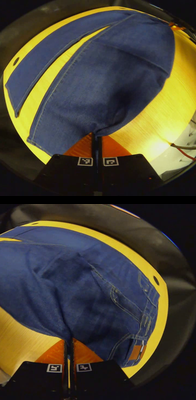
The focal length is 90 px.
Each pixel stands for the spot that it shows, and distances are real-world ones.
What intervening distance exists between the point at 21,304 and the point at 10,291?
0.143 ft

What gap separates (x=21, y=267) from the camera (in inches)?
4.55

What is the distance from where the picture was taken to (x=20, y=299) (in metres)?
0.11

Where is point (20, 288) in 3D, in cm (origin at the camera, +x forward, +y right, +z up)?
(11.2, -14.0, 3.1)

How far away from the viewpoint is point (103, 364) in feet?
0.23

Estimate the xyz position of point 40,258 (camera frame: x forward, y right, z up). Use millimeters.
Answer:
(136, -112, 109)

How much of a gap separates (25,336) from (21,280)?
12.1cm

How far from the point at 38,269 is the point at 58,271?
44 mm

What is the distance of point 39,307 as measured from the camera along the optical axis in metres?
0.12

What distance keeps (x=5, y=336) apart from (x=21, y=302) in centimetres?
8.2

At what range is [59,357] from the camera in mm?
75

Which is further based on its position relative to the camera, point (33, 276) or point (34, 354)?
point (33, 276)

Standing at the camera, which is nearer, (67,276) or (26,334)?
(26,334)

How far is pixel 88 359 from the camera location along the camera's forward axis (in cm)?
8.1

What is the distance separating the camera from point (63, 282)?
0.505 ft

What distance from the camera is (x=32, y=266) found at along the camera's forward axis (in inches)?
5.00

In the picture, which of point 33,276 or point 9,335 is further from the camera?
point 33,276

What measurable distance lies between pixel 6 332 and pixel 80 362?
0.14 metres

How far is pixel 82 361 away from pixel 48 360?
0.04 metres

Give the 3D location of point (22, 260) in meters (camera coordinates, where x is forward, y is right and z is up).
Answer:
(0.116, -0.152, 0.108)

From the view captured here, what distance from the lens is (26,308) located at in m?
0.11
